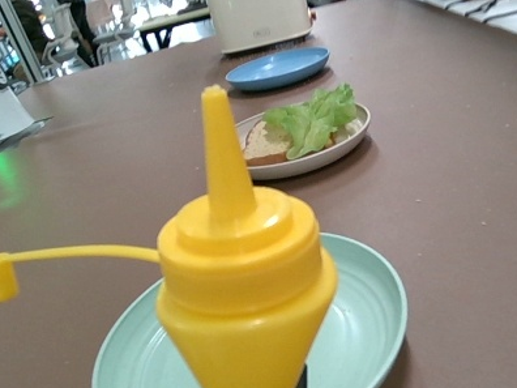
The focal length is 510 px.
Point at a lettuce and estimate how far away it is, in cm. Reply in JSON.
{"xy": [310, 122], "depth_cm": 59.3}
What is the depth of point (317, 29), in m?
1.306
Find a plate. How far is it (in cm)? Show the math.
Pixel: (290, 72)
Edges: (228, 82), (328, 57)
Span in the image = sqrt((328 - 228)^2 + (82 - 57)^2) = 103 px
Physical span ≈ 18.4 cm
Distance from the camera = focal length * physical span / span in the image = 510 * 18.4 / 103 = 91.1 cm
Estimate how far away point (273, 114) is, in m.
0.601
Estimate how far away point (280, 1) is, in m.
1.185
